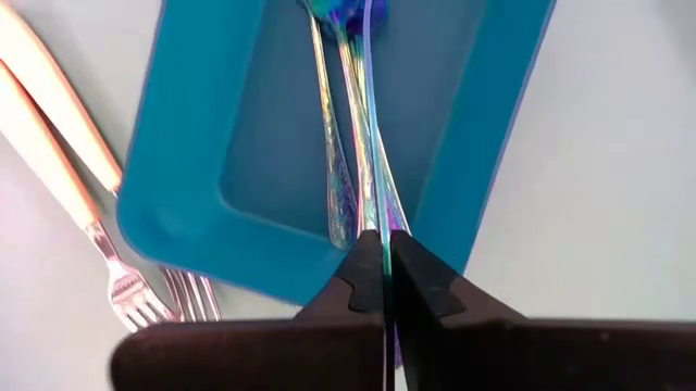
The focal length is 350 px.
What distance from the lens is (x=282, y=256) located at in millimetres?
165

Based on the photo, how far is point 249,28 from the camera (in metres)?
0.174

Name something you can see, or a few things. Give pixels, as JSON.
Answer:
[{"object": "iridescent fork", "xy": [382, 196]}]

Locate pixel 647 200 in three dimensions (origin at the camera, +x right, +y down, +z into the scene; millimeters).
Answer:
(159, 3, 183)

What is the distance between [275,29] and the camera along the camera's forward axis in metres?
0.182

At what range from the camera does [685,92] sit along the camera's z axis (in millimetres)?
177

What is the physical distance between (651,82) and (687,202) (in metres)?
0.066

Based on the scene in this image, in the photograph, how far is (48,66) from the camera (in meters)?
0.179

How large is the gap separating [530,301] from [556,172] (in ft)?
0.235

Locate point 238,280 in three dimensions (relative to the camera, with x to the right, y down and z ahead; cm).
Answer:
(-4.0, 3.3, 13.4)

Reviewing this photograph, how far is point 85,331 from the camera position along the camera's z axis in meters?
0.205

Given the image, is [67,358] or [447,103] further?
[67,358]

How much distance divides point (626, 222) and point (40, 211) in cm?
32.2

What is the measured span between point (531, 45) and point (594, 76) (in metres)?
0.088

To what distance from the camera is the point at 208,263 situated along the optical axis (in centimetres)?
13.8

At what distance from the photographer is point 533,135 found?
183 mm

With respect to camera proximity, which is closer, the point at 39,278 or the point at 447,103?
the point at 447,103
